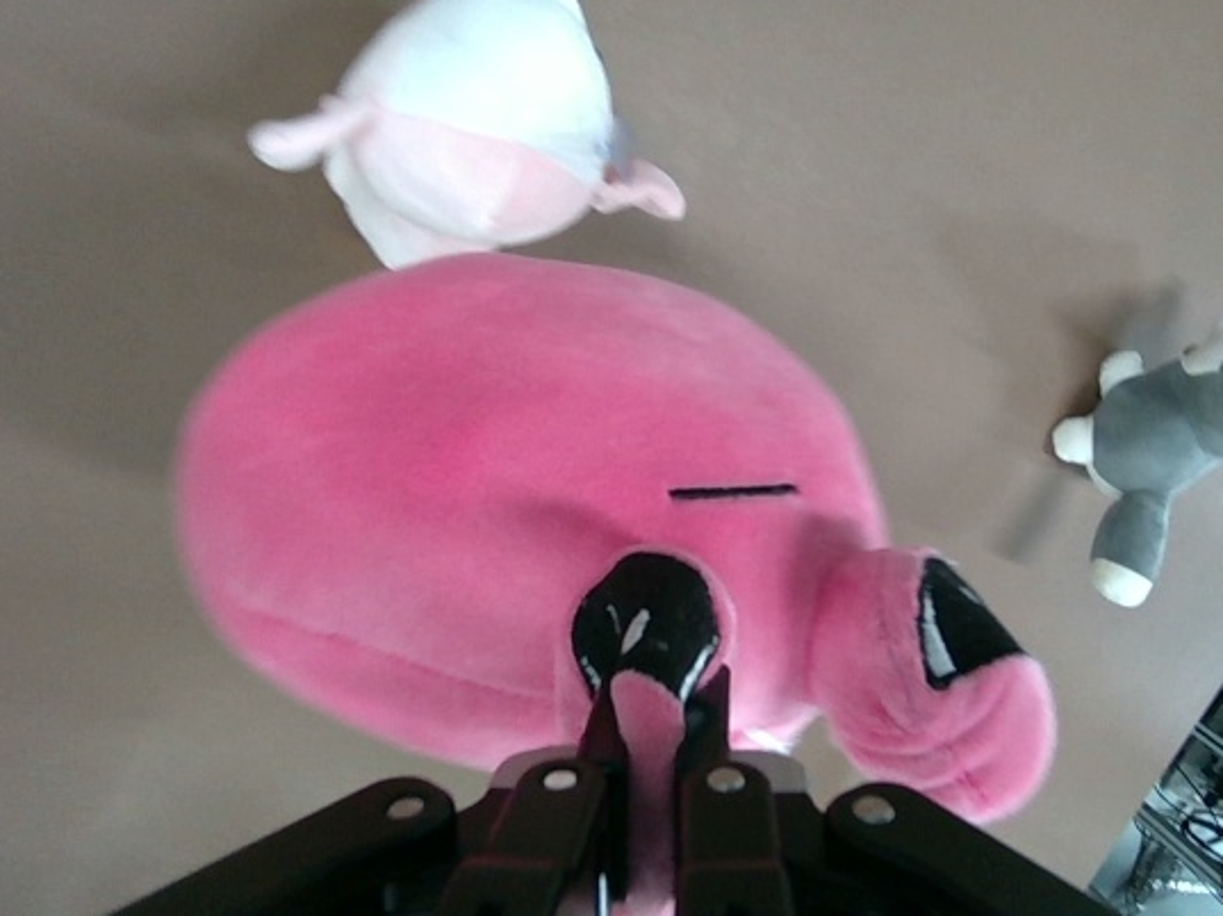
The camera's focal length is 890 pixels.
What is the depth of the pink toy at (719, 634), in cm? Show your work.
True size ~ 18.4 cm
Edge pixels: (257, 337), (998, 814)
Size in the image = sqrt((998 - 257)**2 + (814 - 337)**2) = 881 px
Distance = focal length * true size / size in the image = 890 * 18.4 / 881 = 18.6 cm
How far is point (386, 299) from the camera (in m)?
0.201
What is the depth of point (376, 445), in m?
0.186
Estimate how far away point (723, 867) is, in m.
0.094
